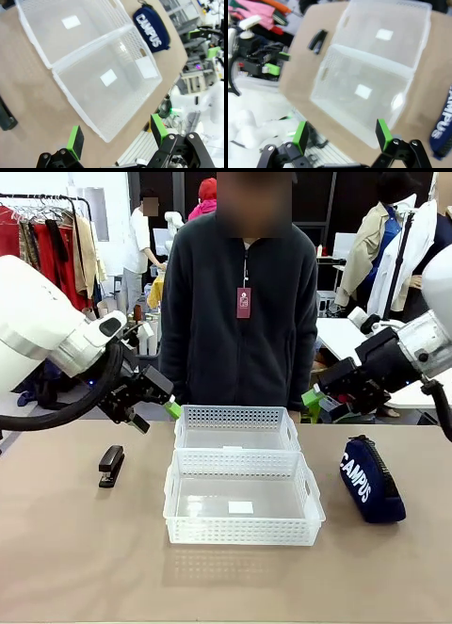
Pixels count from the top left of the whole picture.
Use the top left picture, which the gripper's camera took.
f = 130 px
> Seen from the camera, which is farther off, the stapler at (x=5, y=117) or the pouch at (x=152, y=30)? Tell me briefly.
The pouch.
> What's the depth to the spot at pixel (x=118, y=93) in m? Answer in a sentence.
I'd say 0.404 metres.
> What's the z-distance of the spot at pixel (x=155, y=157) from the camera in m? Tell me briefly.
Looks like 0.070 metres.
> Check which of the spot at pixel (x=114, y=44) and the spot at pixel (x=71, y=75) is farther from the camera. Tell me briefly.
The spot at pixel (x=114, y=44).
> Distance of the spot at pixel (x=118, y=113) from the lens in m? Answer in a sentence.
I'd estimate 0.376 metres.
